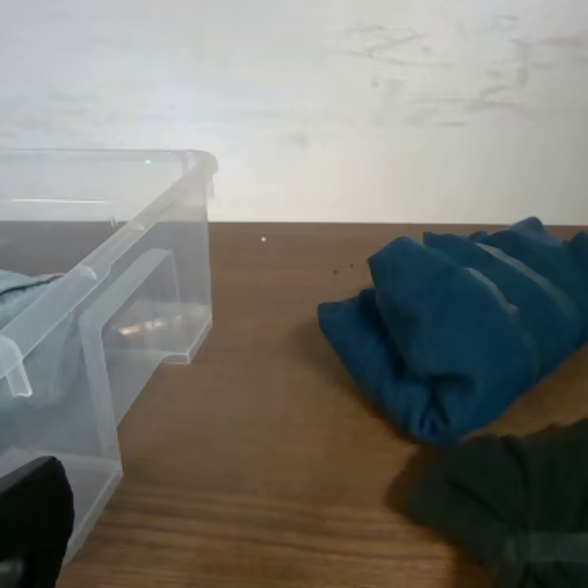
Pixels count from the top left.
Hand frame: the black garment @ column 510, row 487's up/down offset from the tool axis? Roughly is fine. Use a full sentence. Viewed through the wrist-mounted camera, the black garment @ column 510, row 487 is displaced vertically from the gripper's boresight by 121 millimeters down.
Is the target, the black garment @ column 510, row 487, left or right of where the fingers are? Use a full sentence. Aligning the TCP with the black garment @ column 510, row 487 requires a shift to the right.
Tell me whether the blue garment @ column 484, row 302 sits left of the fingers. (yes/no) no
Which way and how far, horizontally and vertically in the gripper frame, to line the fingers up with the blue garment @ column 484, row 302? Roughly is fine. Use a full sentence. In the gripper's frame, pointing the fingers straight at the blue garment @ column 484, row 302 calls for a shift of 92 millimeters right and 61 millimeters down.
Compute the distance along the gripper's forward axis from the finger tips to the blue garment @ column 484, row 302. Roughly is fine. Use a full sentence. The approach-axis offset between the TCP and the blue garment @ column 484, row 302 is 204 millimeters.
